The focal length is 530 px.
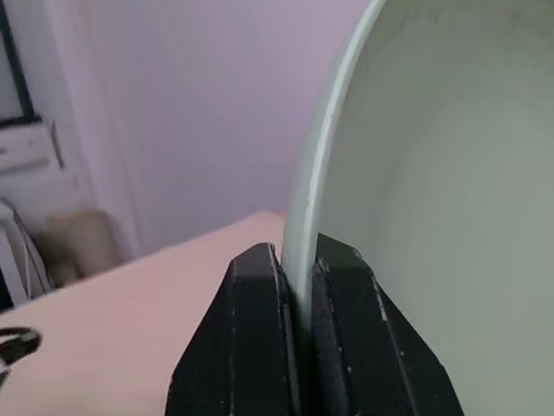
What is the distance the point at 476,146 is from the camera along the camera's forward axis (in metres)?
0.15

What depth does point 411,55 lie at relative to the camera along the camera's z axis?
0.420 feet

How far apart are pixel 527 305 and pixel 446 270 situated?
0.04 metres

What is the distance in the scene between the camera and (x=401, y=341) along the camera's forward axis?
68 millimetres

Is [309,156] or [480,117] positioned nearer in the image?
[309,156]

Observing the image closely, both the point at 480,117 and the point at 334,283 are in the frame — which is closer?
the point at 334,283

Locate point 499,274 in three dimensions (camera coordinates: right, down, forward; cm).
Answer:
(6.3, 1.9, 15.5)

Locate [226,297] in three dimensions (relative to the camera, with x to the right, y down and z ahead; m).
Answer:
(-0.007, 0.012, 0.072)

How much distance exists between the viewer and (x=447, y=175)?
0.467 feet

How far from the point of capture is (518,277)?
0.16 metres

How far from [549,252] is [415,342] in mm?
124

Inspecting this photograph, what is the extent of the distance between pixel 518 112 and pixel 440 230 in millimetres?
51

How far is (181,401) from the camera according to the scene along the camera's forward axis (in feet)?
0.20

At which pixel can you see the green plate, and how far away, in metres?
[514,172], 0.162 metres

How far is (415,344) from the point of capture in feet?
0.22

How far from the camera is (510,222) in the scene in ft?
0.53

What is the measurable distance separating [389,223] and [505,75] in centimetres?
6.4
